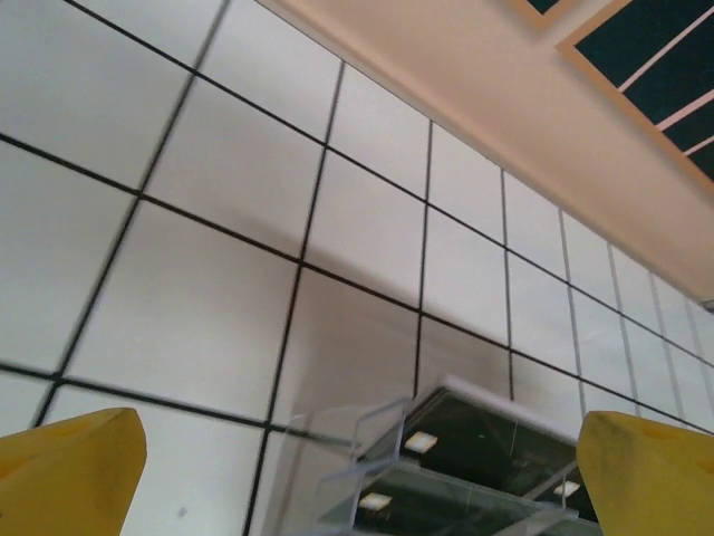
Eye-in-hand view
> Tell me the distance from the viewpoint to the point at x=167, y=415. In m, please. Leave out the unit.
0.208
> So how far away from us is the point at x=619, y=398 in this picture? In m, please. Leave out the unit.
0.442
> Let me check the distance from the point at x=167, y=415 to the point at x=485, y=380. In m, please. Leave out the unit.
0.231
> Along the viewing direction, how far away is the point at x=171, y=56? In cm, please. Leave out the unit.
27.8
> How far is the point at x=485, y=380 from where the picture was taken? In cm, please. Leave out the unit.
34.0
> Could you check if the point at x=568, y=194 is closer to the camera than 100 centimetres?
yes
